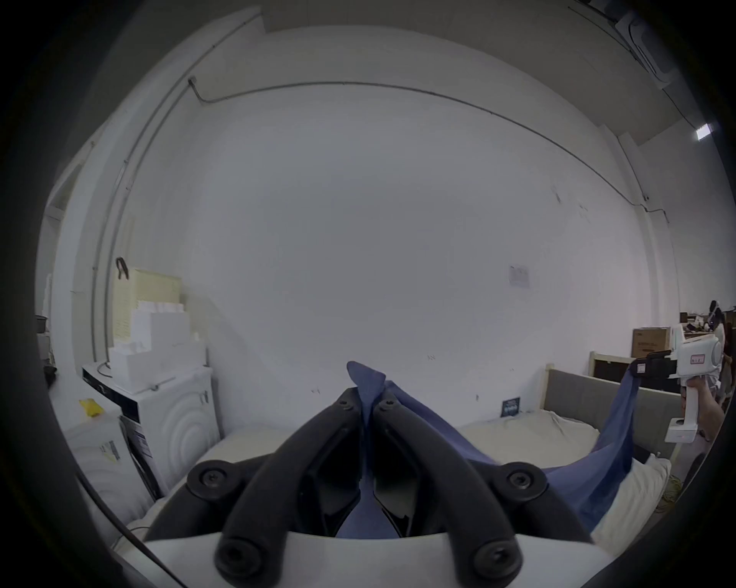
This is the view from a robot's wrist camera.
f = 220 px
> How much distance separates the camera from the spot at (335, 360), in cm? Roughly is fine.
It's 113 cm away.
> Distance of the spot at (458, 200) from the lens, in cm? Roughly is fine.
Around 129 cm.
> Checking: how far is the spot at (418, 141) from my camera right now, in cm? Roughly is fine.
The spot at (418, 141) sits about 131 cm away.
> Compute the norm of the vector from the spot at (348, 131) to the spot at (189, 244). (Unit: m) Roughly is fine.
Around 1.35 m, point to point.
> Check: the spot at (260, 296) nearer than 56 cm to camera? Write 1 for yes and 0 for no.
0
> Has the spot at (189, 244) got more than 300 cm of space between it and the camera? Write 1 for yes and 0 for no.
0
